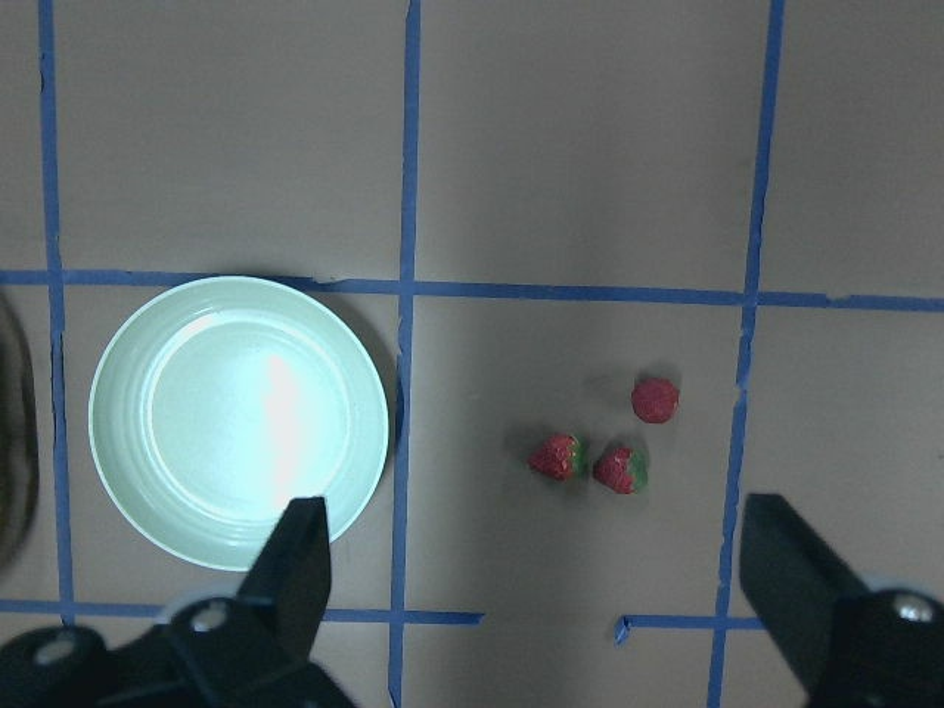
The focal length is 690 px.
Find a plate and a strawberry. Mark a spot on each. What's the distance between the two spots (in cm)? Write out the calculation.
Plate: at (238, 401), depth: about 47.1 cm
Strawberry: at (558, 457), depth: about 45.8 cm
Offset across the image: about 21.9 cm
Depth offset = 47.1 - 45.8 = 1.3 cm
Distance = sqrt(offset across the image^2 + depth offset^2) = sqrt(21.9^2 + 1.3^2) = 21.9 cm
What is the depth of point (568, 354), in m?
0.475
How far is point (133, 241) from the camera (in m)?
0.458
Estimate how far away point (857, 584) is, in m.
0.112
